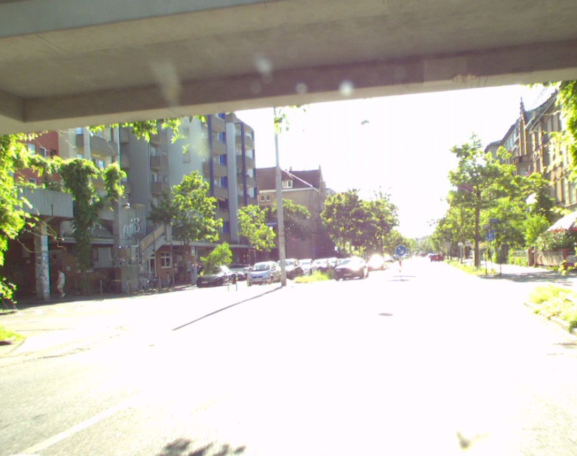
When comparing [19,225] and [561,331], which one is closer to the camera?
[561,331]

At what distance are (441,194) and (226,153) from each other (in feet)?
120

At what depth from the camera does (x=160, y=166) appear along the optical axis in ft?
191

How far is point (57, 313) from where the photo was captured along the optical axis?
70.5 ft

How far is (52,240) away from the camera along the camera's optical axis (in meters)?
38.0

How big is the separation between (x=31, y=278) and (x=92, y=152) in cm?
1537

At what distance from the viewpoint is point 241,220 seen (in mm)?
64495

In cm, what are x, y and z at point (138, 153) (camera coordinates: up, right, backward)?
(773, -1571, -5827)

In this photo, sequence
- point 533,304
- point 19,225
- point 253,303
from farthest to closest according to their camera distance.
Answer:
point 253,303 → point 19,225 → point 533,304

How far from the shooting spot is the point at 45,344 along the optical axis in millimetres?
11989

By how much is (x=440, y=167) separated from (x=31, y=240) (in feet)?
97.5

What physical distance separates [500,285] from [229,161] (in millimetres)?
56531

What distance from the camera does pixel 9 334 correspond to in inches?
521

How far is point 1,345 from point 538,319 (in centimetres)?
1217

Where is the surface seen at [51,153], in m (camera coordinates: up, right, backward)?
(6.21, -20.02, -47.51)

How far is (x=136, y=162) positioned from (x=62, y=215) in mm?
26547

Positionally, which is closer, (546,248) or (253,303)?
(253,303)

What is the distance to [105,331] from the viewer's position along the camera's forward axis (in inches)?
535

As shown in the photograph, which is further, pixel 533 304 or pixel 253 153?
pixel 253 153

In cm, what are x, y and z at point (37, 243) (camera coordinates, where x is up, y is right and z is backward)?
(-97, -1453, -3232)

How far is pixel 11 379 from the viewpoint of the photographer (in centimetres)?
797

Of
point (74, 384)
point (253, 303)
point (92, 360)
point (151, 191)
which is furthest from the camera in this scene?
point (151, 191)

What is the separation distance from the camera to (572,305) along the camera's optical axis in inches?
402
